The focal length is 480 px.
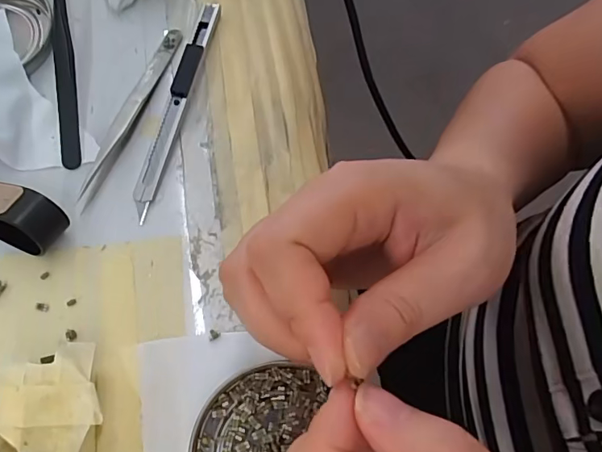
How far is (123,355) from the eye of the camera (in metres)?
0.20

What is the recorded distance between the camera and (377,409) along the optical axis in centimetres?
13.5

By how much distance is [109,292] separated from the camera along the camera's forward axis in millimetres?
215

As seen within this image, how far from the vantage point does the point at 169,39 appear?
0.28 metres

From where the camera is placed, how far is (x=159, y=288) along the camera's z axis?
220 millimetres

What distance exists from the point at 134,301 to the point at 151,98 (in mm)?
118

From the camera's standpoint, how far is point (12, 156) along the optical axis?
0.23m

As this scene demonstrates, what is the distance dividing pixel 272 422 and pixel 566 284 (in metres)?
0.14

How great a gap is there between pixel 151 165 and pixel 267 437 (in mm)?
145

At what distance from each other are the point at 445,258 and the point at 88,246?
6.35 inches

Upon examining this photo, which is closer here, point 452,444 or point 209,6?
point 452,444

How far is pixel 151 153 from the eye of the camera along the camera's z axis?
246mm

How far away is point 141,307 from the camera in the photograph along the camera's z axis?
0.701 feet

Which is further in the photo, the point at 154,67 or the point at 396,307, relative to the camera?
the point at 154,67

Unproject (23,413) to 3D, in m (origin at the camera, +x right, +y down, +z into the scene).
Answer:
(-0.102, 0.069, 0.157)

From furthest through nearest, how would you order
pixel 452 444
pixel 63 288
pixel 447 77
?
pixel 447 77 → pixel 63 288 → pixel 452 444

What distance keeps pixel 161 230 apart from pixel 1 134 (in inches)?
3.83

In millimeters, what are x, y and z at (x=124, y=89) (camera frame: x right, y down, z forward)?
(-101, -77, 265)

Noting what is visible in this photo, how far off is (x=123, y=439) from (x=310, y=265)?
119 mm

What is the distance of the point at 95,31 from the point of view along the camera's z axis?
28.1cm

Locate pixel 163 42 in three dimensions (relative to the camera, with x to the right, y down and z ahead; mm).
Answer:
(-83, -108, 280)

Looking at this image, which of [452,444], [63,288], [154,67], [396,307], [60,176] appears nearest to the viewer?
[452,444]

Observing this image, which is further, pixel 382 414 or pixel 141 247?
pixel 141 247
